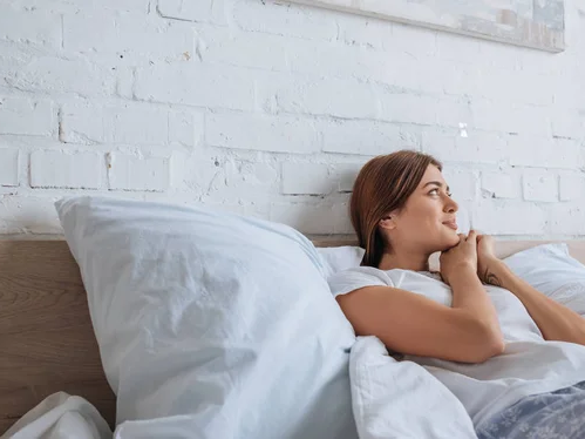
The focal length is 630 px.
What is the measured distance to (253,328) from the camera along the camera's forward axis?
87 centimetres

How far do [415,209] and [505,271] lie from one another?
221 millimetres

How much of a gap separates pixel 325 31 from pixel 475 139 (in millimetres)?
485

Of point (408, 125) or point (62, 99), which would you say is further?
point (408, 125)

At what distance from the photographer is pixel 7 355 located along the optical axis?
3.40 feet

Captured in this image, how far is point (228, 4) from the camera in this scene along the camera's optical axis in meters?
1.32

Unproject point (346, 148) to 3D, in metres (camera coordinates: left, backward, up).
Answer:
(-0.12, -1.43, 0.16)

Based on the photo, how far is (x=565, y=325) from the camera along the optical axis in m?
1.11

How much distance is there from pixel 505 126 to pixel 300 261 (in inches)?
34.4

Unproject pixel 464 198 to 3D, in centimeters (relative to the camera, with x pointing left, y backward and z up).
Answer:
(-43, -157, 5)

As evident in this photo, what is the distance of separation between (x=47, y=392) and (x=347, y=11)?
1006mm

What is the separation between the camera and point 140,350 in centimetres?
86

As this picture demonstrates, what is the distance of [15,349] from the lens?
104 cm

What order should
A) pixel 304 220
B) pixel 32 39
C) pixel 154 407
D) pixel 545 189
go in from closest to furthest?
1. pixel 154 407
2. pixel 32 39
3. pixel 304 220
4. pixel 545 189

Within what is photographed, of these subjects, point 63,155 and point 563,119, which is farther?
point 563,119

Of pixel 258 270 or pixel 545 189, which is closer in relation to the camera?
pixel 258 270

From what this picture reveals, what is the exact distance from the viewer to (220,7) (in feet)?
4.30

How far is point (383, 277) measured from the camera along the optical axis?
1.15m

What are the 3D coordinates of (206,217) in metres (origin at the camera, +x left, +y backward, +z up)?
(0.14, -1.00, 0.00)

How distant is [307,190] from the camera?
1379 millimetres

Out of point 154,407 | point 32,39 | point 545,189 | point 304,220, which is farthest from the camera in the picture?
point 545,189

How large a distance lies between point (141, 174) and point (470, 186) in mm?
826

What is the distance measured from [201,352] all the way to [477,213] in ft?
3.18
